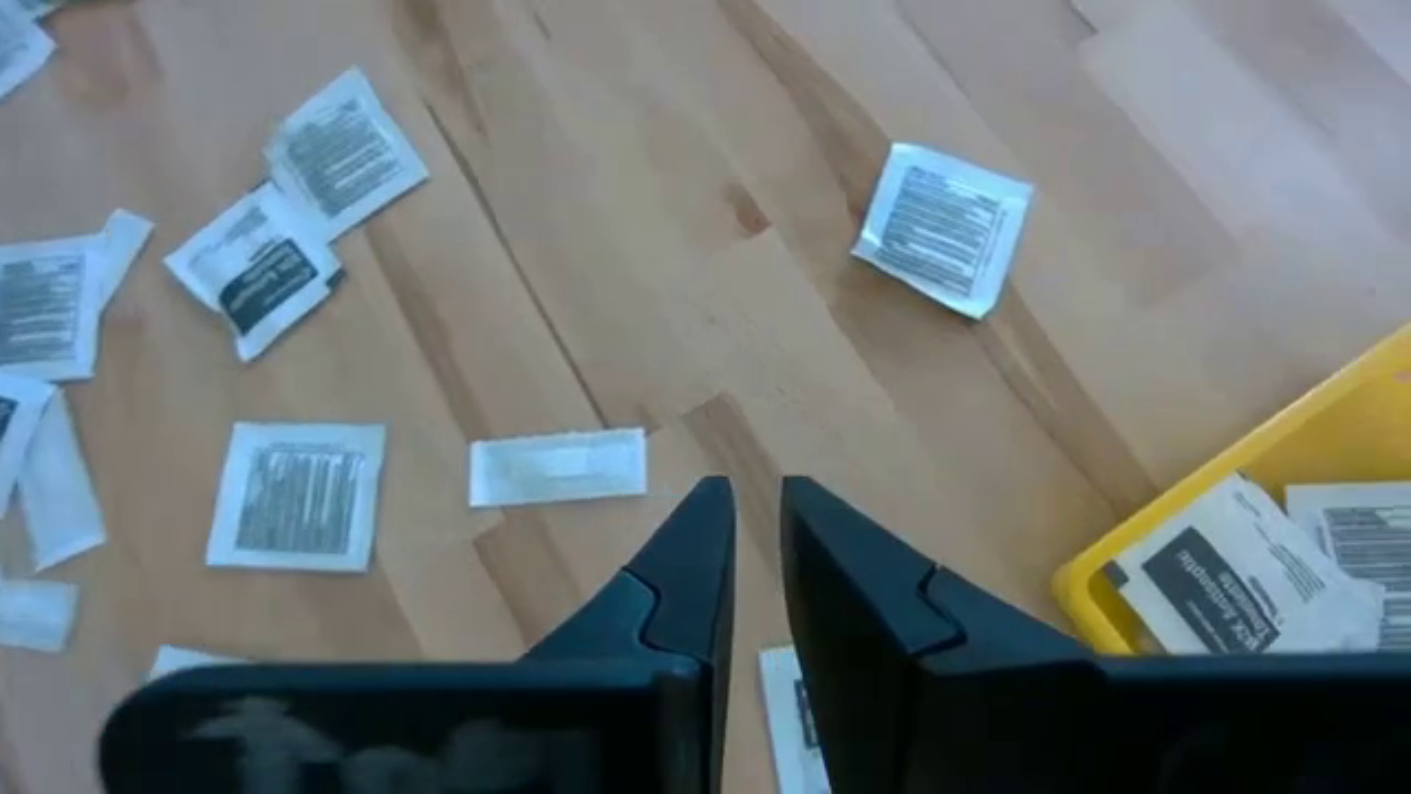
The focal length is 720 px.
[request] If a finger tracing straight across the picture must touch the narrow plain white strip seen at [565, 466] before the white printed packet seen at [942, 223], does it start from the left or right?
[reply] Left
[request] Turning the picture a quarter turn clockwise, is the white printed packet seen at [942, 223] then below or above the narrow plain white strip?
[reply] Below
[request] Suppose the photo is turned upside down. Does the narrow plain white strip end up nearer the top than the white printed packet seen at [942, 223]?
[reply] Yes
